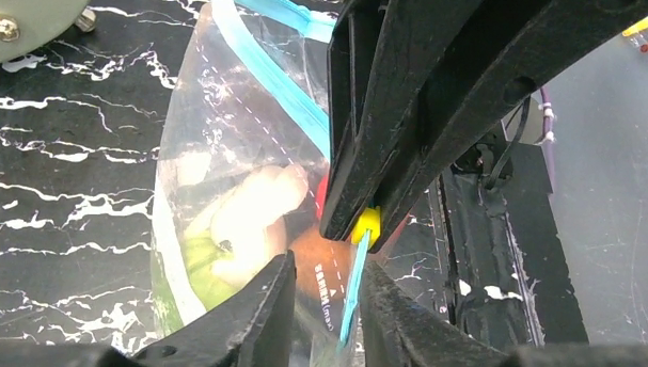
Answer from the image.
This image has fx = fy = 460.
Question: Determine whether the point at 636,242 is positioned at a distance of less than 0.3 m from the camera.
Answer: No

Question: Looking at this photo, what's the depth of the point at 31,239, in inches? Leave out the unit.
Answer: 15

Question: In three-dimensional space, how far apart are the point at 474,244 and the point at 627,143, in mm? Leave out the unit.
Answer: 274

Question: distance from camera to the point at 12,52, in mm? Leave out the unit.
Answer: 435

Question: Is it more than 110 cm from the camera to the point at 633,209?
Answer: No

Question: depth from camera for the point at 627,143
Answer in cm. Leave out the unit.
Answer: 56

